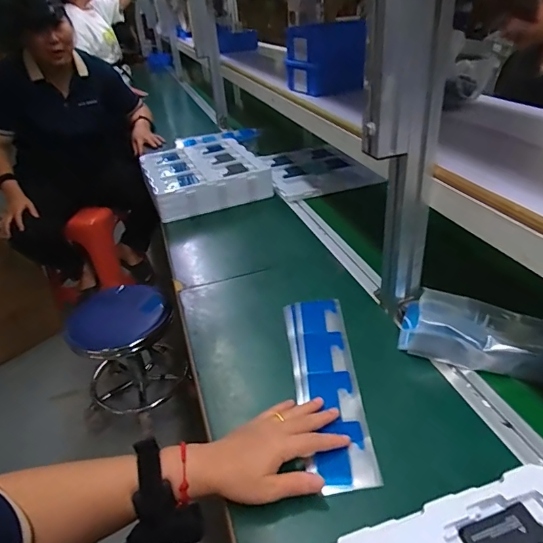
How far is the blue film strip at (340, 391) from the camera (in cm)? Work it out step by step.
Edges: (303, 302), (349, 492)
Physical span ≈ 25.1 cm
Span in the image = √((349 - 303)² + (492 - 302)²) = 195 px
Focal length ≈ 420 px
Distance from the camera = focal length · physical span / span in the image = 420 · 25.1 / 195 = 54.1 cm
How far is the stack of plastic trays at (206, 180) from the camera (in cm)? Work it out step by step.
Edges: (151, 195), (270, 167)
Physical span ≈ 32.4 cm
Span in the image = √((270 - 151)² + (195 - 167)²) = 122 px
Distance from the camera = focal length · physical span / span in the image = 420 · 32.4 / 122 = 111.5 cm
